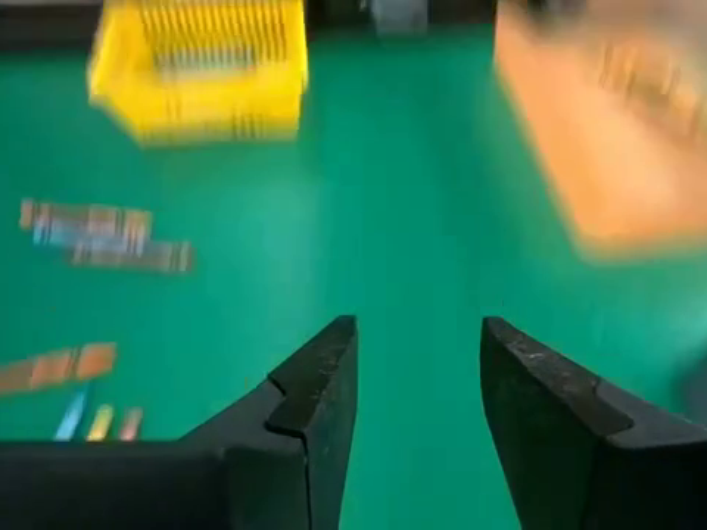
What's the z-distance of the point at <704, 195> from the camera? Reply in plain English.
Answer: Seen from the camera, the point at <704, 195> lies at a depth of 35.1 centimeters.
Which is further into the scene, the point at <429, 284> or the point at <591, 455>? Reply in plain English.
Answer: Comparing how far the point at <429, 284> and the point at <591, 455> are from the camera, the farther is the point at <429, 284>.
distance camera the point at <547, 117>
Reply in plain English.
Answer: The point at <547, 117> appears at a camera distance of 36.0 centimeters.
Now find how far the point at <429, 284> is from the point at <74, 106>. Reply in plain English.
Answer: As the crow flies, the point at <74, 106> to the point at <429, 284> is 33.9 centimeters.
The point at <74, 106> and the point at <305, 258>: which one is nearer to the camera? Reply in plain English.
Answer: The point at <74, 106> and the point at <305, 258> differ in depth, and the closer of them is the point at <305, 258>.
The point at <343, 46> — depth? Reply in plain English.
Answer: The point at <343, 46> has a depth from the camera of 45.7 centimeters.
The point at <343, 46> is how far from the point at <547, 117>? Reply in plain English.
Answer: The Euclidean distance from the point at <547, 117> to the point at <343, 46> measures 20.8 centimeters.
Compute the norm of the vector from the point at <704, 195> to the point at <591, 455>. Reply in plain English.
Answer: Straight-line distance, the point at <704, 195> to the point at <591, 455>: 38.5 centimeters.
